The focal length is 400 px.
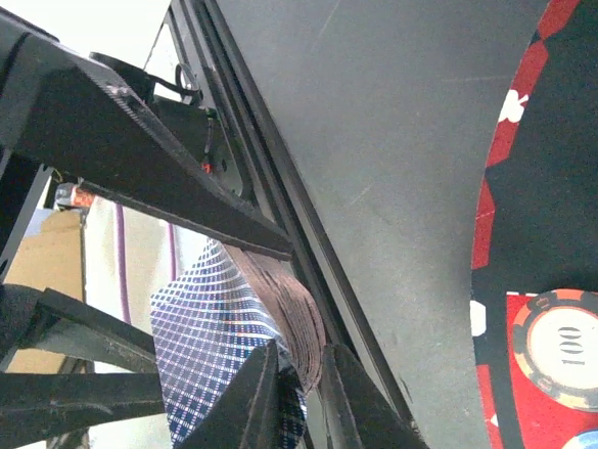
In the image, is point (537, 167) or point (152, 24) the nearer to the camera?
point (537, 167)

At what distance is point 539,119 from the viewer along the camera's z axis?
0.171 m

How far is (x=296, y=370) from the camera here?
98 millimetres

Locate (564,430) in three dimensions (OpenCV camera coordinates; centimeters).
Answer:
(9.9, 7.7, 15.0)

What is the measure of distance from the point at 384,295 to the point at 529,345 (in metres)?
0.084

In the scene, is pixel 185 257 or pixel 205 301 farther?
pixel 185 257

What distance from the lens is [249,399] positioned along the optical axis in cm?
6.6

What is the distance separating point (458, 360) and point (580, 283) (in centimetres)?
6.3

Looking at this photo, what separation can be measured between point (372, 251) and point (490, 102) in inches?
3.88

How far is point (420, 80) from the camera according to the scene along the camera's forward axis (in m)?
0.224

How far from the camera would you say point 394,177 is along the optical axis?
230 millimetres

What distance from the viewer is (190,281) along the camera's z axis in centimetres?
14.3

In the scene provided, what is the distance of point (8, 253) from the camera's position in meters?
0.122

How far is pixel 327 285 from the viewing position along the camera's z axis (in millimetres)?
263

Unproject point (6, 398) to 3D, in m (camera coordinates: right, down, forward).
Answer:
(-0.067, 0.040, 0.089)

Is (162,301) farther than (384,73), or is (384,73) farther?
(384,73)

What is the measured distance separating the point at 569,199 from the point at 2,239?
20.0 cm

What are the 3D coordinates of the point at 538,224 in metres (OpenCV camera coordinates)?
(0.099, 0.000, 0.166)

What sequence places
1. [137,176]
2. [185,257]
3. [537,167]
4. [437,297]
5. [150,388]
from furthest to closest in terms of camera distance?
[185,257], [437,297], [537,167], [150,388], [137,176]

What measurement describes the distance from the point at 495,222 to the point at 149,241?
43.5cm

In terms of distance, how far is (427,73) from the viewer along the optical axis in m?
0.221

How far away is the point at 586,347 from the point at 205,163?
1.050ft

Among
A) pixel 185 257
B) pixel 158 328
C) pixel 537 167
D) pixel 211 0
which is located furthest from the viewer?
pixel 211 0
